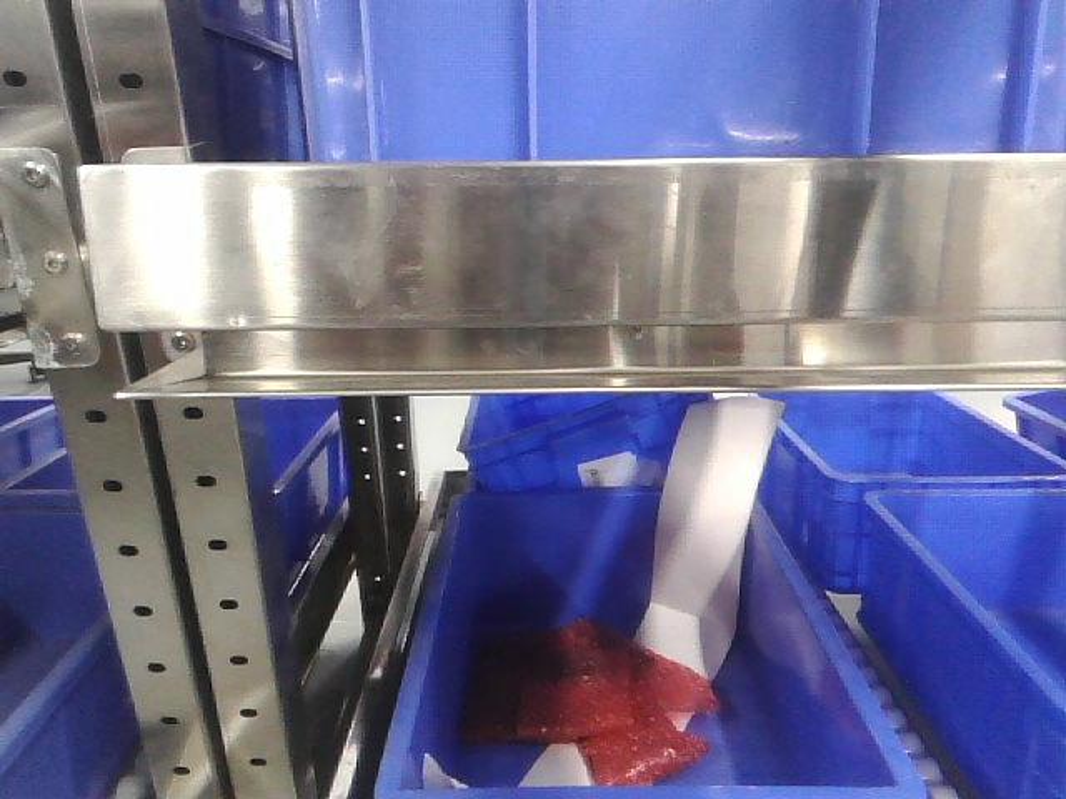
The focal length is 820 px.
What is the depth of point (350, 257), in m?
0.346
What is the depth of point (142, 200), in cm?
34.2
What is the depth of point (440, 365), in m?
0.390
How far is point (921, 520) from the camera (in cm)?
98.8
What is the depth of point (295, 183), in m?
0.339
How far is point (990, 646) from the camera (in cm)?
72.4
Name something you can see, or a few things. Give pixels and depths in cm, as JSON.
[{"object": "blue bin", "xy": [57, 651], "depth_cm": 98.3}]
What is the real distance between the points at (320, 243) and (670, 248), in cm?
14.7
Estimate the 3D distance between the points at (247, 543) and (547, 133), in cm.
35.7
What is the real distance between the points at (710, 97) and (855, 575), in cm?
87.0
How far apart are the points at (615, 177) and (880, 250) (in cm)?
11.6
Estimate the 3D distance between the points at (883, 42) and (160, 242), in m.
0.313
